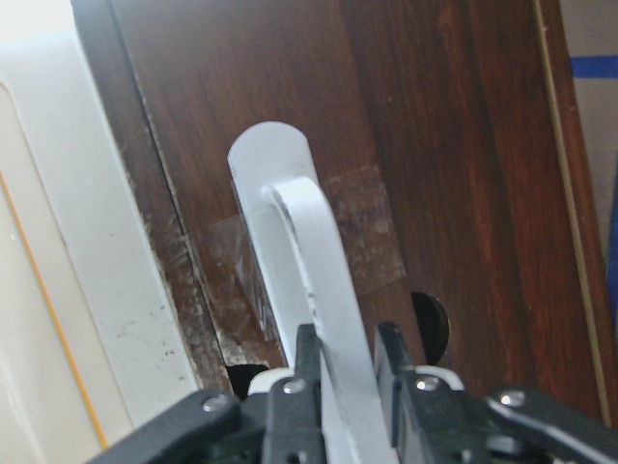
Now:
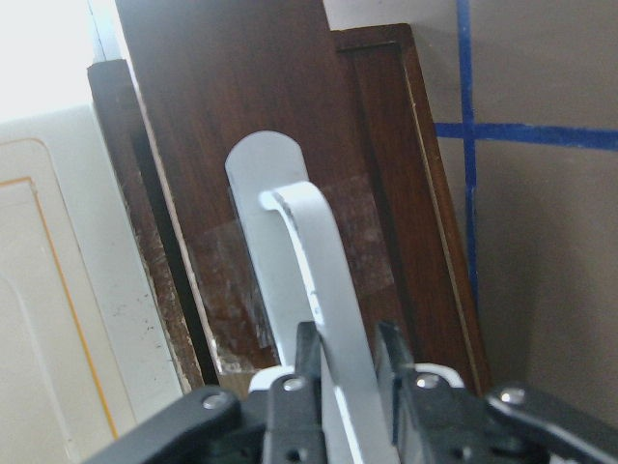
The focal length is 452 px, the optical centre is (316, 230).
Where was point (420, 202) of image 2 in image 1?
[546, 172]
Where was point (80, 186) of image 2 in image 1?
[62, 149]
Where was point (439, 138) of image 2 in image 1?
[579, 80]
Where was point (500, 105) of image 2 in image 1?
out of view
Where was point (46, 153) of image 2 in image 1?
[10, 100]
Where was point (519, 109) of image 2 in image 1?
out of view
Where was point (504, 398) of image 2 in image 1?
on the gripper
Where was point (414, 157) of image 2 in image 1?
[541, 106]
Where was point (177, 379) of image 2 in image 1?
hidden
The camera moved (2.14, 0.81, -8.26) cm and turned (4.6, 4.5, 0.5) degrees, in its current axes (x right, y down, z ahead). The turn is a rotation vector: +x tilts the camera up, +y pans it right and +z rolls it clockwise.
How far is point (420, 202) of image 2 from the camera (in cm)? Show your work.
Same point in image 1: (546, 172)
Lens distortion: small
Without the rotation = (546, 172) rotated by (-4.6, -4.5, -0.5) degrees = (501, 208)
Shift in x = 501 - 420 = 81 px
Pixels from centre = 501 - 316 = 185 px
Depth = (focal length * move right - pixels from centre * move ahead) / shift = (452 * 2.14 - 185 * (-8.26)) / 81 = (967.28 - (-1528.1)) / 81 = 2495.38 / 81 = 30.8 cm
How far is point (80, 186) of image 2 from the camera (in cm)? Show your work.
Same point in image 1: (62, 149)
Lens distortion: small
Without the rotation = (62, 149) rotated by (-4.6, -4.5, -0.5) degrees = (16, 185)
Shift in x = 16 - 80 = -64 px
Pixels from centre = 16 - 316 = -300 px
Depth = (focal length * move right - pixels from centre * move ahead) / shift = (452 * 2.14 - (-300) * (-8.26)) / (-64) = (967.28 - 2478) / (-64) = -1510.72 / (-64) = 23.6 cm
